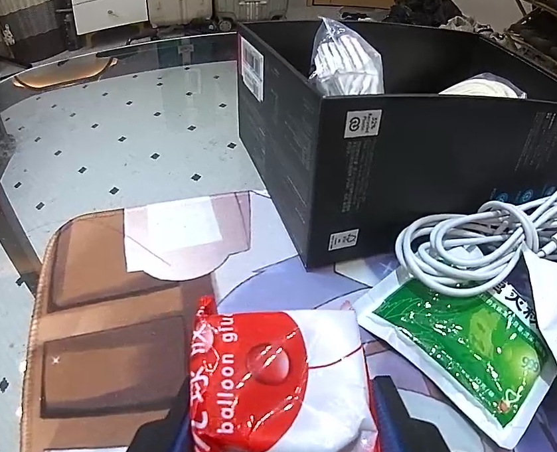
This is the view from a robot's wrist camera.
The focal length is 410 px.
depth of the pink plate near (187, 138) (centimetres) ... not in this picture
